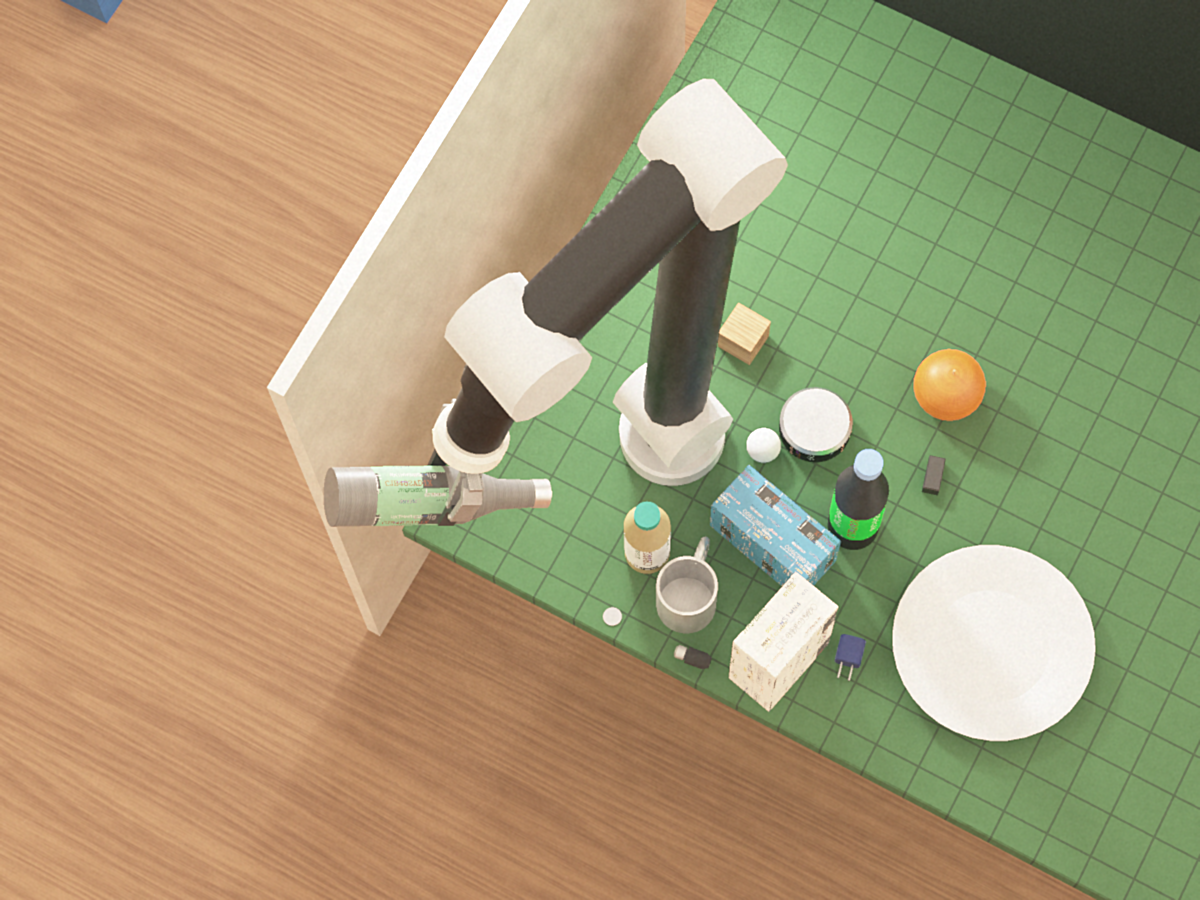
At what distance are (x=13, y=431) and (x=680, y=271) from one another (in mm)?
1533

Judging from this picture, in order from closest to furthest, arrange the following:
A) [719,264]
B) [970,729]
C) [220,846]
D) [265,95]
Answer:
[719,264]
[970,729]
[220,846]
[265,95]

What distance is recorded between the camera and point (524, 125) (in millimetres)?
3006

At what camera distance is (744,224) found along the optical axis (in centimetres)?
307.0

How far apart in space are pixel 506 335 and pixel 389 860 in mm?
1357

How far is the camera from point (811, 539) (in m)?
2.854

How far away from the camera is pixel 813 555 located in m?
2.848

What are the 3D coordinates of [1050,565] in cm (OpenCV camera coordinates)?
(52.0, 13.3, 289.8)

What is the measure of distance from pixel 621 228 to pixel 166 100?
1733mm

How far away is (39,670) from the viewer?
356.3cm

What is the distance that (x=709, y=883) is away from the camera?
135.65 inches

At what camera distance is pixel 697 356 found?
8.746 ft

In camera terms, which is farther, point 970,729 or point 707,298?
point 970,729

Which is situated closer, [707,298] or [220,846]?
[707,298]

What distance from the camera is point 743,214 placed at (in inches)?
92.10

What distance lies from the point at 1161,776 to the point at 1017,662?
204mm

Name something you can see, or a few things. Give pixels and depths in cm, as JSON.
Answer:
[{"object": "bottle", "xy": [859, 502], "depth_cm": 278.6}, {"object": "charger", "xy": [850, 652], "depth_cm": 287.1}]

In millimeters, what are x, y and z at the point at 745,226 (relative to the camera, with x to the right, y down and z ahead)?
(178, -273, 3069)
